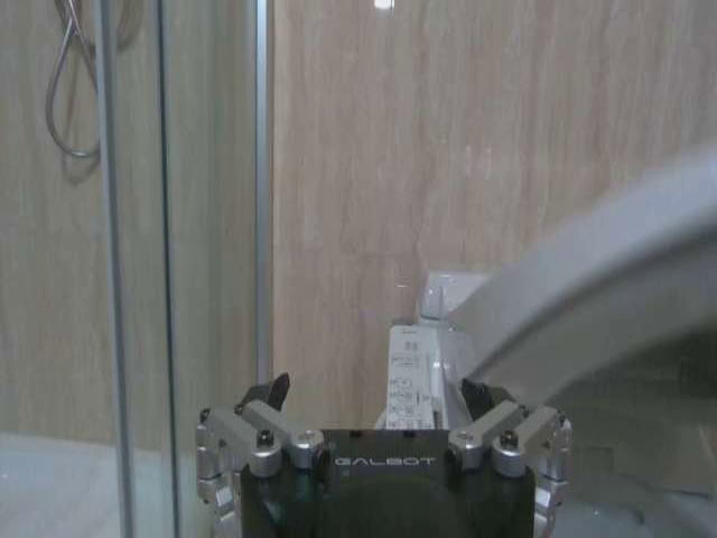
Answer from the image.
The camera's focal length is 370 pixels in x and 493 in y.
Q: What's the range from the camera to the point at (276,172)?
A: 35.4 inches.
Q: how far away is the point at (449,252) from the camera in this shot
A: 34.6 inches.
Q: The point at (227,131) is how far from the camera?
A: 31.4 inches.
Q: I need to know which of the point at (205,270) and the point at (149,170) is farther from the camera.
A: The point at (205,270).
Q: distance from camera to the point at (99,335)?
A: 38.4 inches.
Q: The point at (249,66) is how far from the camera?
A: 32.9 inches.
